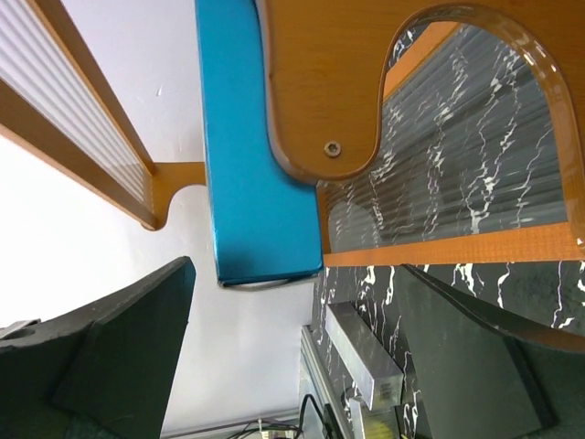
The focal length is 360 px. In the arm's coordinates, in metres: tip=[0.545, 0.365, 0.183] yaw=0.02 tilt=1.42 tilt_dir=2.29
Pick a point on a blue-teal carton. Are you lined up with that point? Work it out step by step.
Blue-teal carton: at (251, 165)
Where the gripper would land, going straight down: (563, 257)
Gap right in the image ≈ 0.012 m (measured parallel to the ground, though from here the point appears left of the landing spot)
Gap up in the image ≈ 0.042 m
Image right, in the arm's axes = (cos(yaw), sin(yaw)) = (cos(0.02), sin(0.02)) = (1.000, 0.020)
Image up, in the arm's axes = (-sin(yaw), cos(yaw)) = (-0.020, 1.000)
Move = gap right * image right + gap up * image up = 0.012 * (1.000, 0.020) + 0.042 * (-0.020, 1.000) = (0.011, 0.042) m
Target = tip + move = (0.545, 0.365) + (0.011, 0.042) = (0.556, 0.407) m
Distance to move = sqrt(0.011^2 + 0.042^2) = 0.043 m
Lined up (within 0.02 m)? 0.043 >= 0.02, so no
